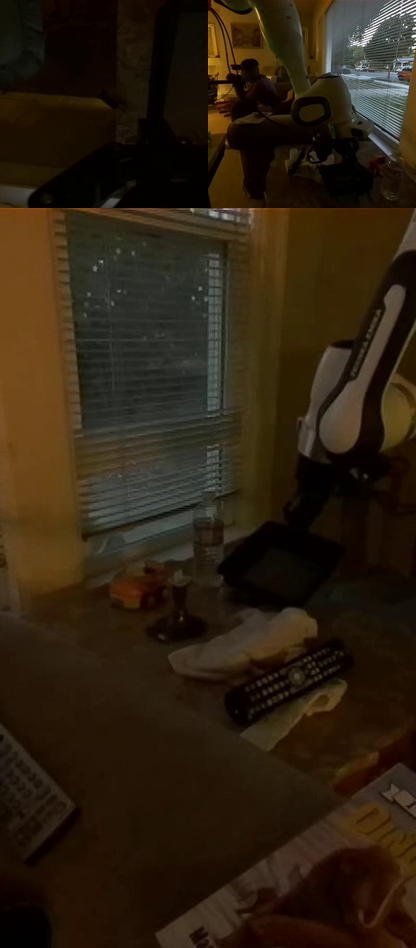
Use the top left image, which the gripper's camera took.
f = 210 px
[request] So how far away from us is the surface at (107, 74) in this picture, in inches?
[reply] ~35.7 inches
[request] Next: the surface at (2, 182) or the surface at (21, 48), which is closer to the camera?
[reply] the surface at (21, 48)
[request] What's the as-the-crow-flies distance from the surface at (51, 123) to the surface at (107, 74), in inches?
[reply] ~12.4 inches
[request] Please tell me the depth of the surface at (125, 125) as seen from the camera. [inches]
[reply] ~13.4 inches
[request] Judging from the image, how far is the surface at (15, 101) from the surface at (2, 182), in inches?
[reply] ~19.0 inches
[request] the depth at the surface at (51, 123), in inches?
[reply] ~35.3 inches
